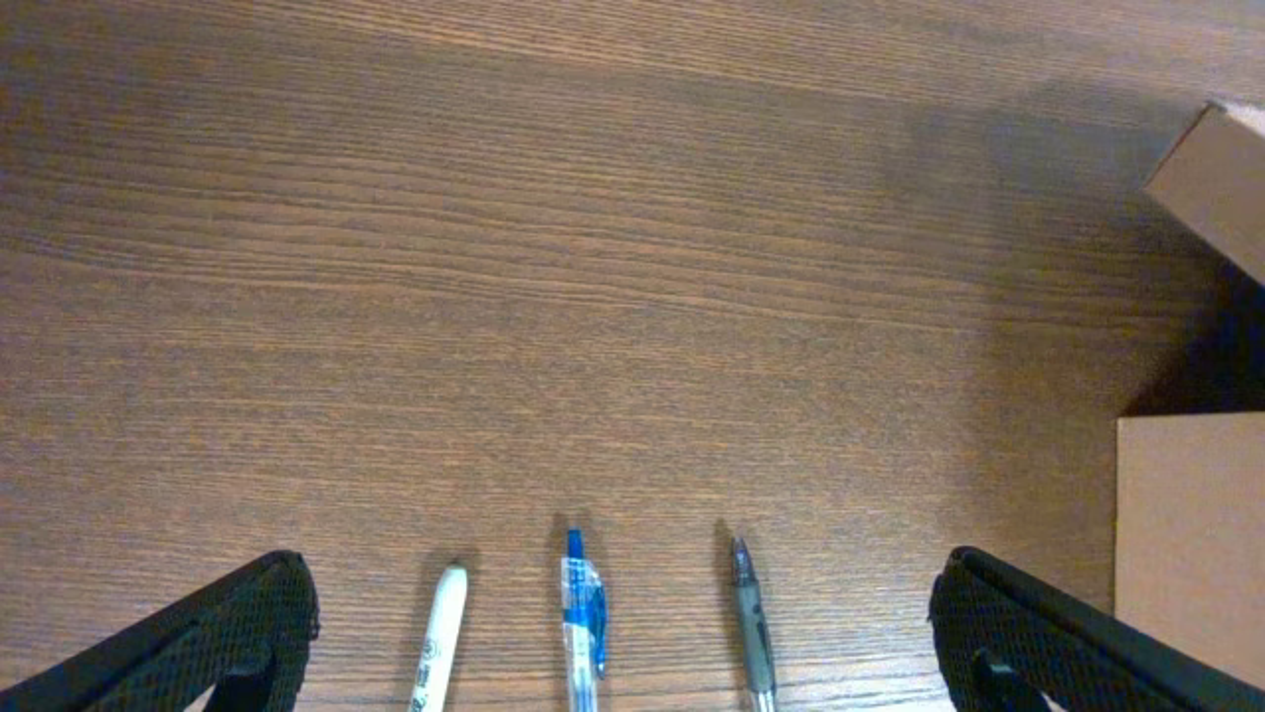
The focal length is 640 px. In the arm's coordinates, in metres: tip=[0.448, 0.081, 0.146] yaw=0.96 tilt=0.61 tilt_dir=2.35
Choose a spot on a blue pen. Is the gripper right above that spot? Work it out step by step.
Blue pen: pixel (582, 582)
Where the gripper would land: (580, 501)
Error right in the picture: about 0.001 m
Error up in the picture: about -0.029 m
Picture right, in the arm's axes = (cos(yaw), sin(yaw)) = (cos(0.96), sin(0.96)) = (0.574, 0.819)
Picture up, in the arm's axes = (-sin(yaw), cos(yaw)) = (-0.819, 0.574)
Move = error right * picture right + error up * picture up = 0.001 * (0.574, 0.819) + (-0.029) * (-0.819, 0.574) = (0.024, -0.016) m
Goal = tip + move = (0.448, 0.081) + (0.024, -0.016) = (0.472, 0.065) m
Length of the move = sqrt(0.024^2 + (-0.016)^2) = 0.029 m
Lined up (within 0.02 m)? 0.029 >= 0.02, so no
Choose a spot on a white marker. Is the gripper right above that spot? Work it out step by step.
White marker: pixel (449, 592)
Where the gripper would land: (580, 501)
Error right in the picture: about -0.047 m
Error up in the picture: about -0.032 m
Picture right, in the arm's axes = (cos(yaw), sin(yaw)) = (cos(0.96), sin(0.96)) = (0.574, 0.819)
Picture up, in the arm's axes = (-sin(yaw), cos(yaw)) = (-0.819, 0.574)
Move = error right * picture right + error up * picture up = -0.047 * (0.574, 0.819) + (-0.032) * (-0.819, 0.574) = (-0.001, -0.057) m
Goal = tip + move = (0.448, 0.081) + (-0.001, -0.057) = (0.447, 0.024) m
Length of the move = sqrt((-0.001)^2 + (-0.057)^2) = 0.057 m
Lined up (within 0.02 m)? 0.057 >= 0.02, so no
